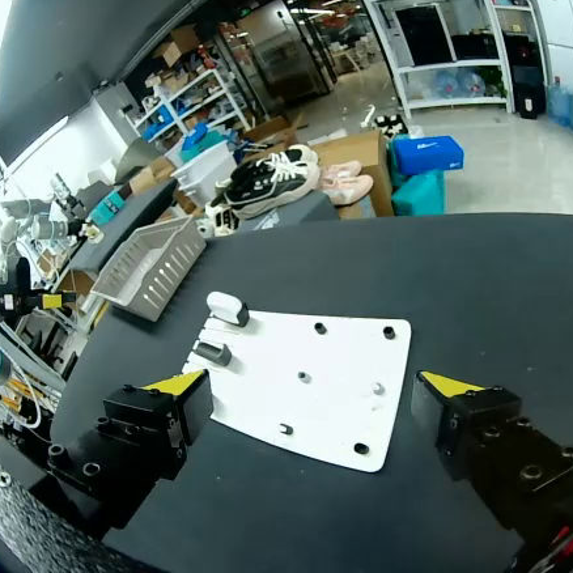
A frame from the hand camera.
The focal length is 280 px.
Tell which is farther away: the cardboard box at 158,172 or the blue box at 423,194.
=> The cardboard box sits farther back.
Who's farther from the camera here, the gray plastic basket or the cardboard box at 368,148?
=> My answer is the cardboard box.
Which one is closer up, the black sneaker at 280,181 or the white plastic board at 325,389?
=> The white plastic board is nearer the lens.
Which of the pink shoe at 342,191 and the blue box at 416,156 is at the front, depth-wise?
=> The pink shoe, by the look of it.
